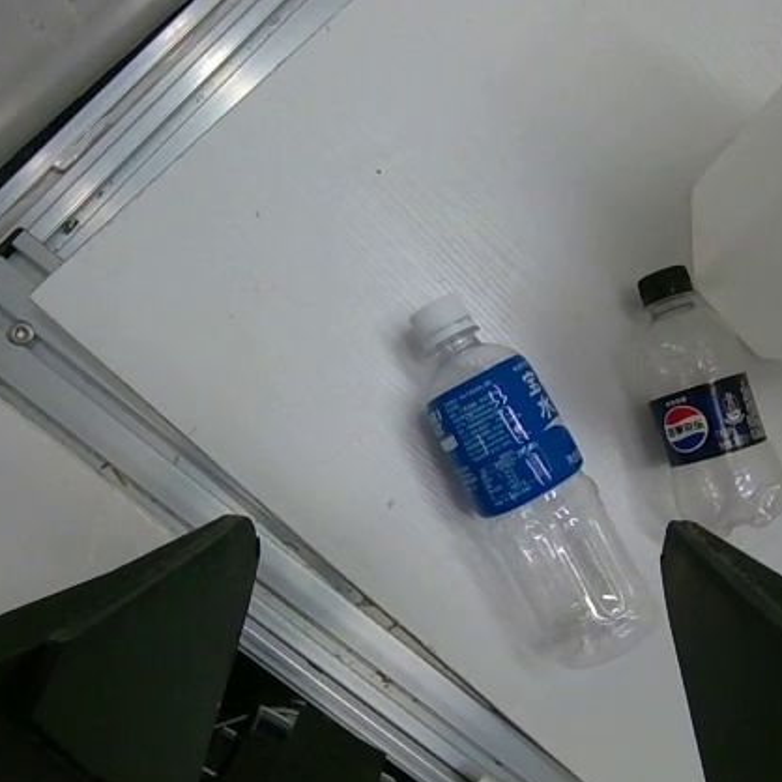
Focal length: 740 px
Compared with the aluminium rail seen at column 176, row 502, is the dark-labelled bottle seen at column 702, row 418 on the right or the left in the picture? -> right
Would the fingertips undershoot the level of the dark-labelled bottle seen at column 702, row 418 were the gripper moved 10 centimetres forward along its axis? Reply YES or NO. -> YES
